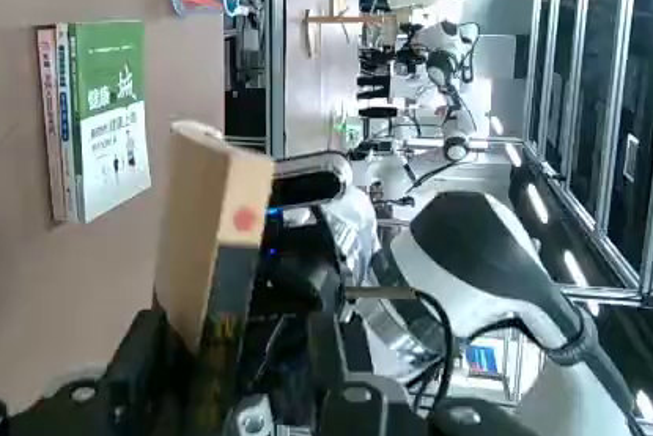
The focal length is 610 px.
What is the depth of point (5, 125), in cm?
64.3
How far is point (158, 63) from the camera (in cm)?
101.5
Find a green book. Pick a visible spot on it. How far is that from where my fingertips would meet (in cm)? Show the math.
Where the fingertips would meet: at (241, 342), depth ≈ 15.6 cm
Green book: at (104, 49), depth ≈ 75.2 cm
Ahead = object depth − fingertip depth = 75.2 − 15.6 = 59.6 cm
Right of the fingertips ≈ -20.0 cm
Down from the fingertips ≈ -16.7 cm
Straight-line distance = √(ahead² + right² + down²) = √(59.6² + (-20.0)² + (-16.7)²) = 65.0 cm
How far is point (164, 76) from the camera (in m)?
1.046
